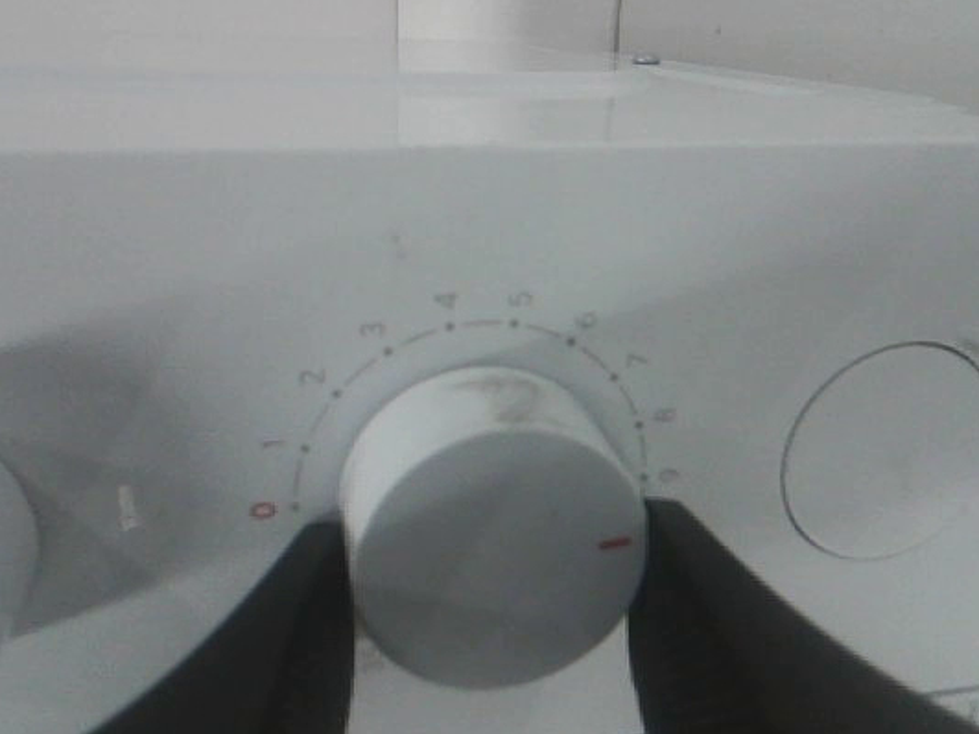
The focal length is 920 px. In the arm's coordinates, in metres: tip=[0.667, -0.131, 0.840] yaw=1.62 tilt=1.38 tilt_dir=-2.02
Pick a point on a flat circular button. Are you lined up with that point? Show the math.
Flat circular button: pixel (887, 450)
Going straight down, the gripper lands at: (509, 647)
Gap right in the picture ≈ -0.002 m
Gap up in the picture ≈ 0.025 m
Picture right, in the arm's axes = (cos(yaw), sin(yaw)) = (cos(1.62), sin(1.62)) = (-0.049, 0.999)
Picture up, in the arm's axes = (-sin(yaw), cos(yaw)) = (-0.999, -0.049)
Move = gap right × picture right + gap up × picture up = -0.002 × (-0.049, 0.999) + 0.025 × (-0.999, -0.049) = (-0.025, -0.003) m
Target = tip + move = (0.667, -0.131) + (-0.025, -0.003) = (0.642, -0.134) m
Length of the move = √((-0.025)² + (-0.003)²) = 0.025 m
Lined up (within 0.02 m)? 0.025 ≥ 0.02, so no
